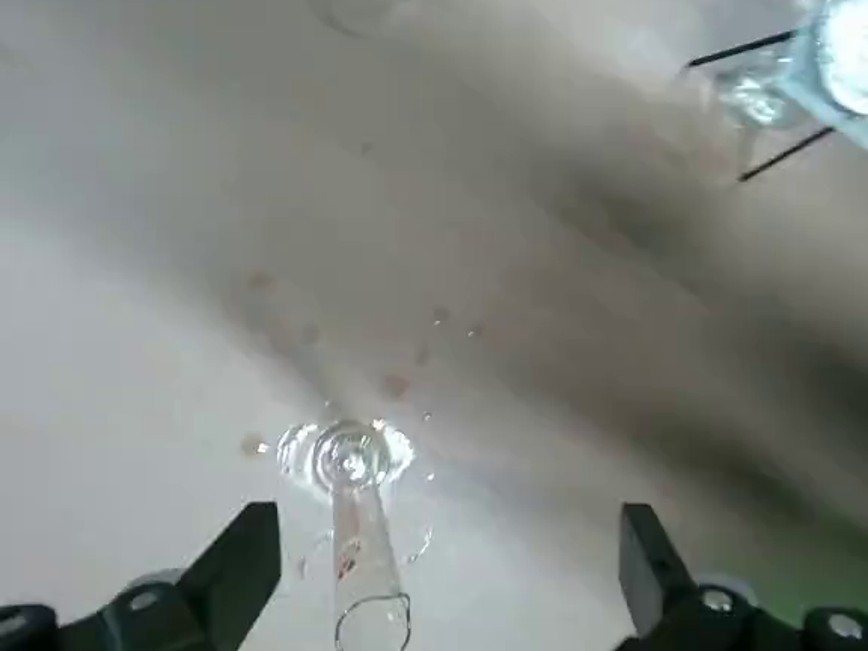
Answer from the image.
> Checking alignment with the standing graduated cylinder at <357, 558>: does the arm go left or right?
Left.
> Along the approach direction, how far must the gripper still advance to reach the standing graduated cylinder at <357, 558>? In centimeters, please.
11.2 cm.
